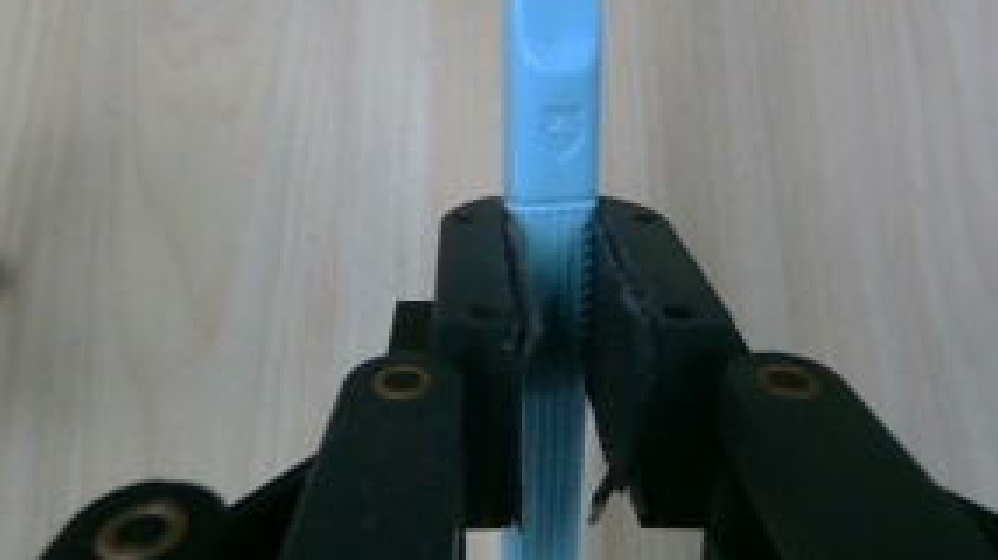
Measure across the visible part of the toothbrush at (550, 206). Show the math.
Real span ≈ 1.1 cm
Edge pixels: (508, 206), (592, 206)
Span in the image = 592 - 508 = 84 px
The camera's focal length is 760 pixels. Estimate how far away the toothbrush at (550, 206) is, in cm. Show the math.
Distance from the camera = focal length * real span / span in the image = 760 * 1.1 / 84 = 10.0 cm
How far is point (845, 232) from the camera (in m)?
0.17
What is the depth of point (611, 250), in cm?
9.1
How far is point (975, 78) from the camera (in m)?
0.17
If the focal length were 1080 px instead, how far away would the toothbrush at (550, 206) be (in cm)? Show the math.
Distance from the camera = focal length * real span / span in the image = 1080 * 1.1 / 84 = 14.1 cm
